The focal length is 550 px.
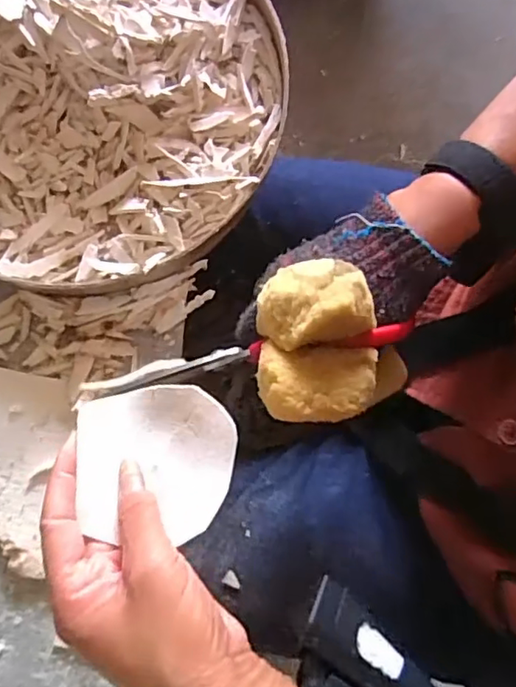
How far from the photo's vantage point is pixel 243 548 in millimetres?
486

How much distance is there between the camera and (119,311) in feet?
1.29

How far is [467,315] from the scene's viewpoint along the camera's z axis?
378 mm

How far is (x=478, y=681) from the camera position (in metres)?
0.46

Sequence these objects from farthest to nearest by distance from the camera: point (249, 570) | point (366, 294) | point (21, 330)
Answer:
1. point (249, 570)
2. point (21, 330)
3. point (366, 294)

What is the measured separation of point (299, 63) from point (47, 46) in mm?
692

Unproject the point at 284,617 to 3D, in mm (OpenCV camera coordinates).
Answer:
(17, 183, 467)

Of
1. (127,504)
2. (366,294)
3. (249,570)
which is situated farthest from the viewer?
(249,570)

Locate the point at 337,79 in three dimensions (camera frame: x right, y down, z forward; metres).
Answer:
(0.146, -0.486, 0.922)

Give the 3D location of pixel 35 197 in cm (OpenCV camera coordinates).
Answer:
(-16.3, -10.9, 38.2)

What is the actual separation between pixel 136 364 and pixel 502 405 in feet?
0.77

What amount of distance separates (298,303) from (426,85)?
84.8cm

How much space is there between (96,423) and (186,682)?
122mm

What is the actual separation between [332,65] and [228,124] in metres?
0.66

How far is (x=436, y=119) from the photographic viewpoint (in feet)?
3.09

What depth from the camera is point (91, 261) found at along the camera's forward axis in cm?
37.8

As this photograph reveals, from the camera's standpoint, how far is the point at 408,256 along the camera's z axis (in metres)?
0.30

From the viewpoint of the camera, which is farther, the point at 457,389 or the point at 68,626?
the point at 457,389

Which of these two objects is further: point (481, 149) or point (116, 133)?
point (116, 133)

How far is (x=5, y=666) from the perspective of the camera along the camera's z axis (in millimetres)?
405

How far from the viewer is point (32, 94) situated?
0.35 meters

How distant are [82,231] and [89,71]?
115 mm
